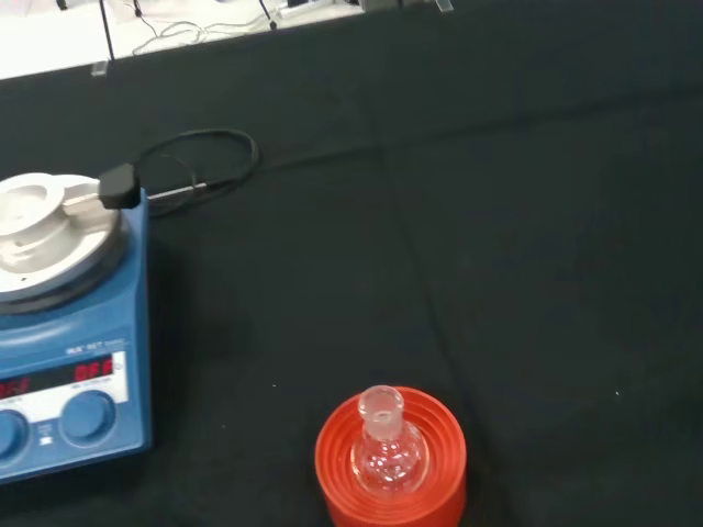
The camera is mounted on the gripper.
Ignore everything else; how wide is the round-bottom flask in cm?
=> 4.2 cm.
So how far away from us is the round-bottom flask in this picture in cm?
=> 41.2 cm.
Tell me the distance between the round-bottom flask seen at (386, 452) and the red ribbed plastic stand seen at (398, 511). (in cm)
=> 3.4 cm.
